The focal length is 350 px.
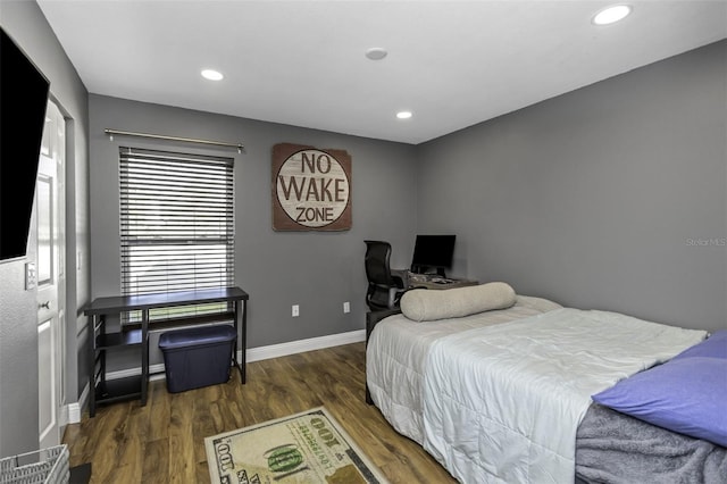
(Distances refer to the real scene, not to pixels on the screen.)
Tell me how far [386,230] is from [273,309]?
1647 millimetres

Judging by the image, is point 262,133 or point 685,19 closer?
point 685,19

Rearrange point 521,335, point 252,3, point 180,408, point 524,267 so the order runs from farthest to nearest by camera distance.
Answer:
point 524,267 → point 180,408 → point 521,335 → point 252,3

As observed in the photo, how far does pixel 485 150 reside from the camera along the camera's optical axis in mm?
3578

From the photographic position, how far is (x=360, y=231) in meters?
4.12

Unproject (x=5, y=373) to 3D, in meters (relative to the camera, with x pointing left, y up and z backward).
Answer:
(1.31, -0.48, -1.27)

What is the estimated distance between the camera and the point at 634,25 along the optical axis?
6.32ft

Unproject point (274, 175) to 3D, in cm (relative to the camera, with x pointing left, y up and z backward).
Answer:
(91, 68, -355)

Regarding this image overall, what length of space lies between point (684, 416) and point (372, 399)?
183 cm

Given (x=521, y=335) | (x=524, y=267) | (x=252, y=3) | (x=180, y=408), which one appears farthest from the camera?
(x=524, y=267)

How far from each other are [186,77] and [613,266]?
3.42 m

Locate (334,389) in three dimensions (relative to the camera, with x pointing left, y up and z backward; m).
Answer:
(0.24, -1.21, -2.87)

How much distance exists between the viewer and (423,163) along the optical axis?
442 centimetres

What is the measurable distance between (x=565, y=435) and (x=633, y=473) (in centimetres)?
21

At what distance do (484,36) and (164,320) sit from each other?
131 inches

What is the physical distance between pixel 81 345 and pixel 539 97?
4.01 metres

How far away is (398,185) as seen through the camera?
4.39 m

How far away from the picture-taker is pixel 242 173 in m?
3.40

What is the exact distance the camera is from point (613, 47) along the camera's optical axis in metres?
2.15

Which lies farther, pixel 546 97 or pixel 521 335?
pixel 546 97

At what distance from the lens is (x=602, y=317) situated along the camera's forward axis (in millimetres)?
2439

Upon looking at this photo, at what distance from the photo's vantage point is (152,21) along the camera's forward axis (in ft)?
6.10

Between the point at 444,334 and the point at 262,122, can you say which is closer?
the point at 444,334
